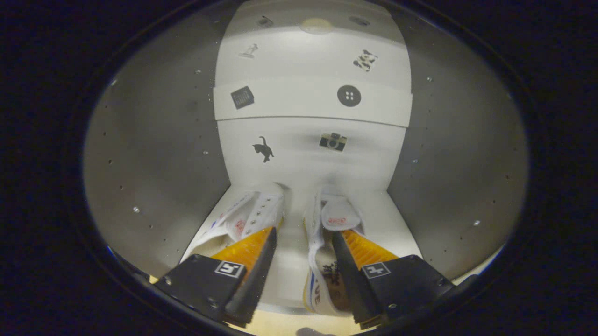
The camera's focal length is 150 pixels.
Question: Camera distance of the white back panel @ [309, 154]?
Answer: 0.247 m

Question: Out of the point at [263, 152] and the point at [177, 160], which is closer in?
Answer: The point at [177, 160]

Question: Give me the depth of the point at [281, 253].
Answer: 0.149 m

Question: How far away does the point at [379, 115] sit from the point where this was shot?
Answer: 0.205 m

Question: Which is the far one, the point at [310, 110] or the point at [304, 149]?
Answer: The point at [304, 149]

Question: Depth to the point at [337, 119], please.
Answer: 0.214 m

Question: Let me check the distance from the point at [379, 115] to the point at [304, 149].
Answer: 0.140 m

